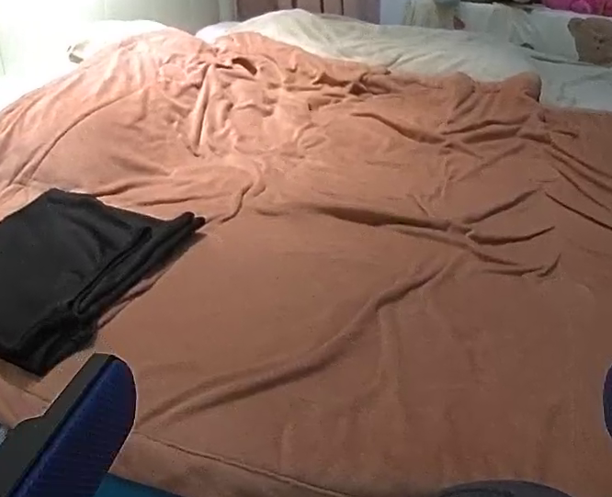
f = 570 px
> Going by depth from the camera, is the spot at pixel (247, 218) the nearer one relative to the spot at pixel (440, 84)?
yep
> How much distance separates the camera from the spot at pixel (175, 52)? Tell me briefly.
Close to 99.4 centimeters.
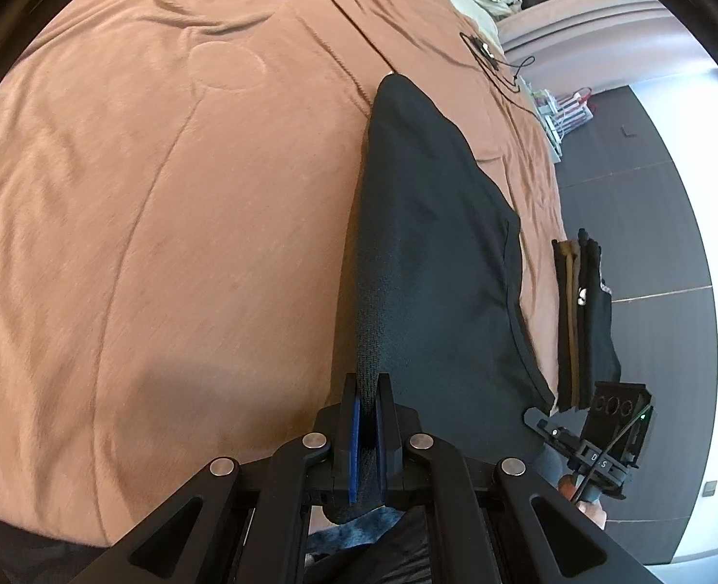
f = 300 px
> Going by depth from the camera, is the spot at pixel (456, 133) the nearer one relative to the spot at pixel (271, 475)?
nope
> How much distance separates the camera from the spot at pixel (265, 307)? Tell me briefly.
Close to 13.3 centimeters.
